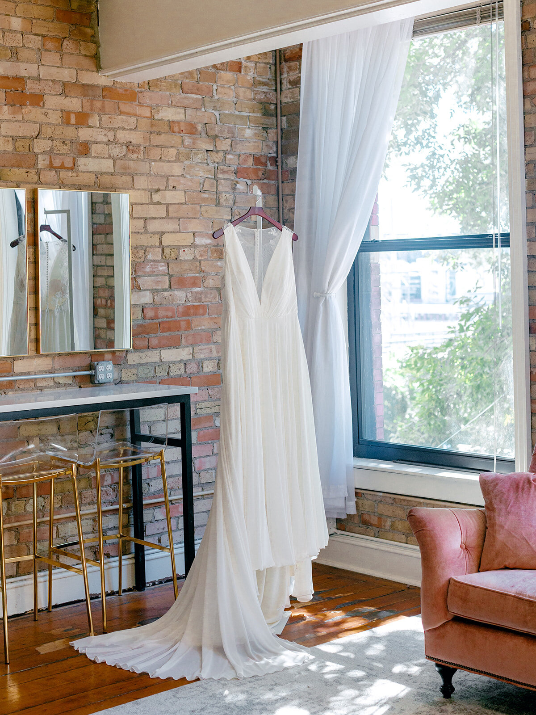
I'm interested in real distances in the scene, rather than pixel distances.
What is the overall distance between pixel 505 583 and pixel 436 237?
1951mm

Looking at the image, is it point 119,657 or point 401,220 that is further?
point 401,220

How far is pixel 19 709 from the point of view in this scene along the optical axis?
2.87m

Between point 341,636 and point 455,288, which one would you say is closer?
point 341,636

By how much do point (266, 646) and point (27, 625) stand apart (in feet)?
3.84

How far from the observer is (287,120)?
480cm

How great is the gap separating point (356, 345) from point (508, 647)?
2169 millimetres

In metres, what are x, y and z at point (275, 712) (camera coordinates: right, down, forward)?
(0.03, 1.18, 2.77)

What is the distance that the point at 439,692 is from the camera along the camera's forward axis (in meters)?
2.89

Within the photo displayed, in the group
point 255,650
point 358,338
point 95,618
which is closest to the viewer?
point 255,650

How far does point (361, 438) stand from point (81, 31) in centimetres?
252

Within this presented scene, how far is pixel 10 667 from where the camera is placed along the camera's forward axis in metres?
3.24

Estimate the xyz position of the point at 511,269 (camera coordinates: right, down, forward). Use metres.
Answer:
(1.07, -0.39, 3.67)

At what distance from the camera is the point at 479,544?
118 inches

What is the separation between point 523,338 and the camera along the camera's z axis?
362cm

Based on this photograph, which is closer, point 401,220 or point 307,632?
point 307,632

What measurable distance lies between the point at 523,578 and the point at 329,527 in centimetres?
186

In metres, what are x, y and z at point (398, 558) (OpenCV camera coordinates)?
(0.66, 1.02, 4.22)

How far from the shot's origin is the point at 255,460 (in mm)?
3334

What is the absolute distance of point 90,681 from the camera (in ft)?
10.0

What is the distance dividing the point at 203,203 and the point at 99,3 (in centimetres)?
110

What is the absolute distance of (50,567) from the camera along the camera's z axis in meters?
3.86

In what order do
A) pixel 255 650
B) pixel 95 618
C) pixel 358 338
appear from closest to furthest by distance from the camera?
pixel 255 650 → pixel 95 618 → pixel 358 338
